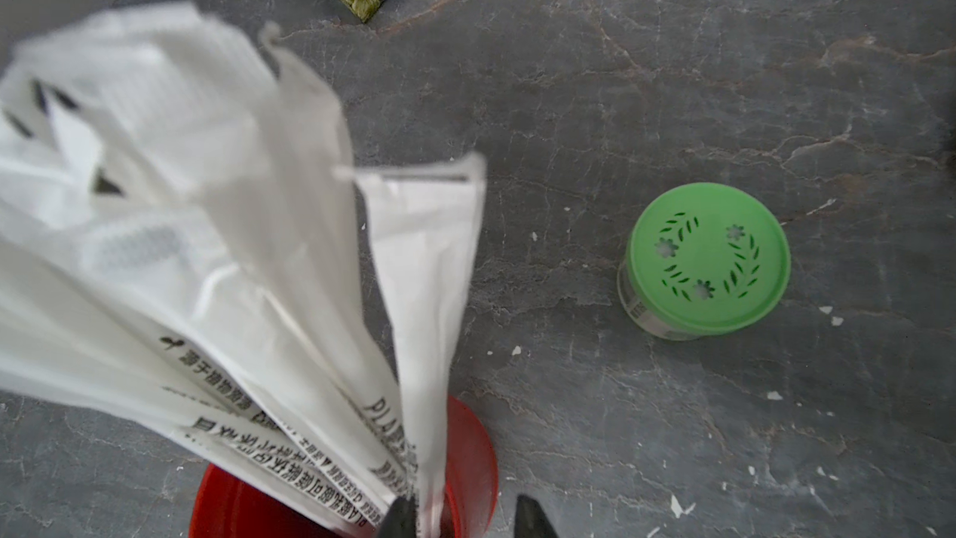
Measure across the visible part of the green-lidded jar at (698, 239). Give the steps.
Real span ≈ 6.7 cm
Opposite edges: (690, 184), (713, 335)
Span in pixels = √((713 − 690)² + (335 − 184)²) = 153 px
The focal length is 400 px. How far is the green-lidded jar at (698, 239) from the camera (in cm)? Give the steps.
Distance = focal length × real span / span in pixels = 400 × 6.7 / 153 = 17.5 cm
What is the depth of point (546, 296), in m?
0.244
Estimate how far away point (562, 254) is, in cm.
24.8
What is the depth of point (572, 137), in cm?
26.5
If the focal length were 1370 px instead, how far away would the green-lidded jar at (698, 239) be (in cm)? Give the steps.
Distance = focal length × real span / span in pixels = 1370 × 6.7 / 153 = 60.0 cm
